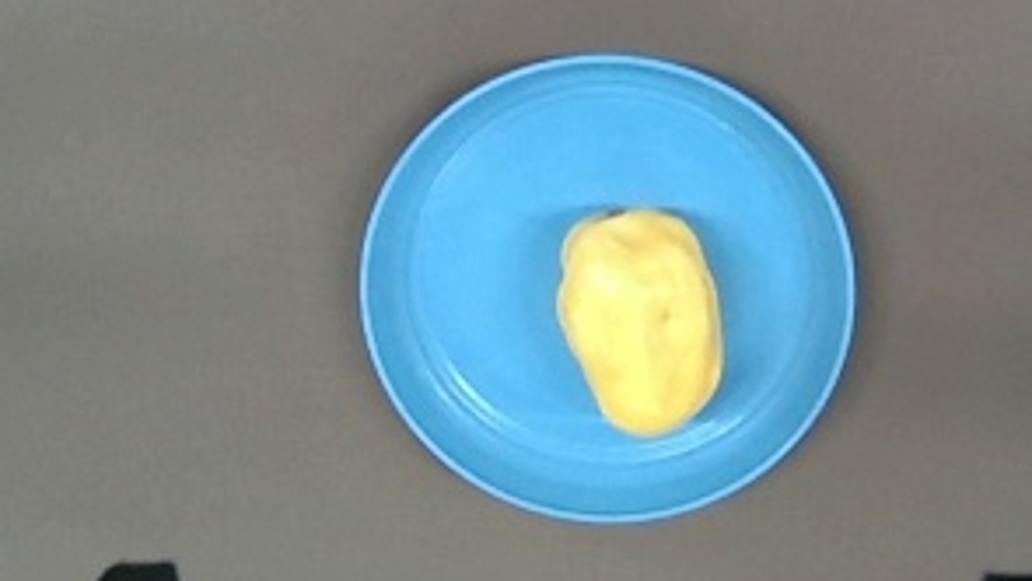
will need to grip the plate, how wide is it
(1) 10.1cm (2) 20.0cm (3) 5.1cm
2
Tell me the width of the yellow potato in the real world.
(1) 5.8cm (2) 2.7cm (3) 1.9cm (4) 4.0cm
1
Depth reading at the plate?
(1) 9.5cm (2) 16.9cm (3) 54.3cm (4) 30.3cm
3
distance camera the yellow potato
(1) 235.9cm (2) 141.5cm (3) 84.8cm (4) 50.9cm
4
How long is the yellow potato physically?
(1) 27.9cm (2) 15.5cm (3) 8.6cm (4) 4.8cm
3
